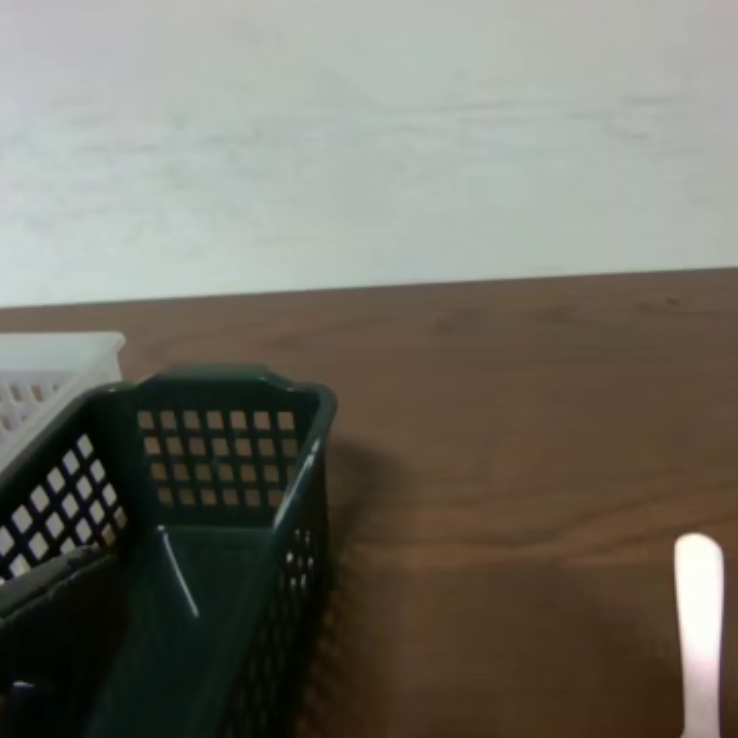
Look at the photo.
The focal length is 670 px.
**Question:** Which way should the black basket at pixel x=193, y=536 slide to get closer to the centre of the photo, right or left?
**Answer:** right

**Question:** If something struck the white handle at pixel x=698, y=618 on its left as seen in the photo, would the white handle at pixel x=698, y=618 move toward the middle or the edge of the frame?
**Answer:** the edge

